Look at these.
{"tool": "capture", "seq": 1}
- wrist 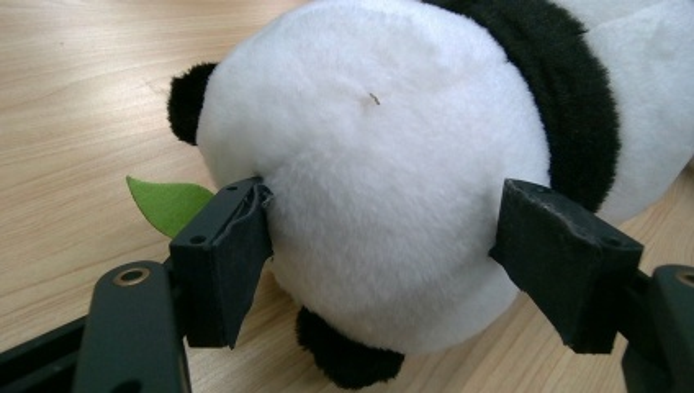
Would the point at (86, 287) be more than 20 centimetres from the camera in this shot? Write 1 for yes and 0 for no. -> 0
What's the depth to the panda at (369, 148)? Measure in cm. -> 10.3 centimetres.
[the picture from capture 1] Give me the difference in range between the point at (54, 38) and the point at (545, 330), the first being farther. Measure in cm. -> 6.2 centimetres.
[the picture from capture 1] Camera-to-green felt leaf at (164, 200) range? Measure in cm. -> 17.2 centimetres.
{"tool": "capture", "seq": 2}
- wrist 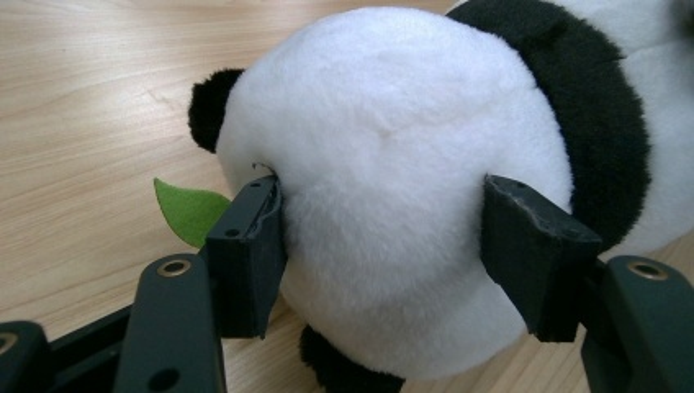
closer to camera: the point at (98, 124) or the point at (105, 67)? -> The point at (98, 124).
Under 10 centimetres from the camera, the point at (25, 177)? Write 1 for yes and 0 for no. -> 0
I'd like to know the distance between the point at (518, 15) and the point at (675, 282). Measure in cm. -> 10.2 centimetres.
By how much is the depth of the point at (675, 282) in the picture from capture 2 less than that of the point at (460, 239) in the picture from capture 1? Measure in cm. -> 3.5 centimetres.
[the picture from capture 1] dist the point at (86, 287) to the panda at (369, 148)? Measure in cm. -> 13.0 centimetres.
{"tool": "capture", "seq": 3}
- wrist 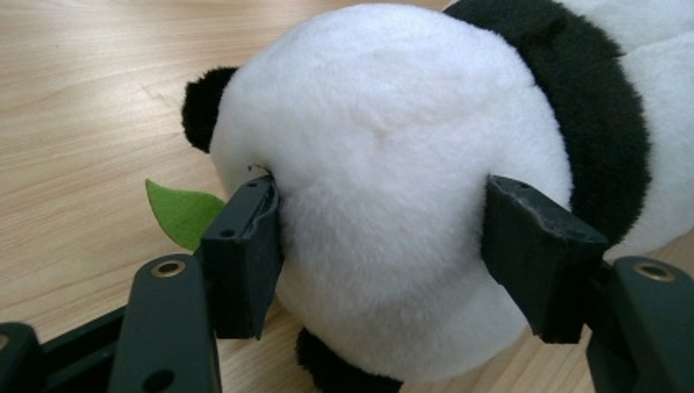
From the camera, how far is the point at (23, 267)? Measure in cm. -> 14.0 centimetres.
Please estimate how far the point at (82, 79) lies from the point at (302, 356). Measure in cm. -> 21.3 centimetres.
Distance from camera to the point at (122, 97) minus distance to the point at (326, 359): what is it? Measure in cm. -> 7.8 centimetres.
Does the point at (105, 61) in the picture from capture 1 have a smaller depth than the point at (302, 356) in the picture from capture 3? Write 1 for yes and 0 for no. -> 0
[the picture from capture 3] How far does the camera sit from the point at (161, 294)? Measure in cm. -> 6.1 centimetres.
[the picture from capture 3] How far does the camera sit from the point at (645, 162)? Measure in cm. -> 10.7 centimetres.
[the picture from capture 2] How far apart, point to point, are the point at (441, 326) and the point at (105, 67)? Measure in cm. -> 25.9 centimetres.
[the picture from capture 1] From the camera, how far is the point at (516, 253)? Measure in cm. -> 8.8 centimetres.
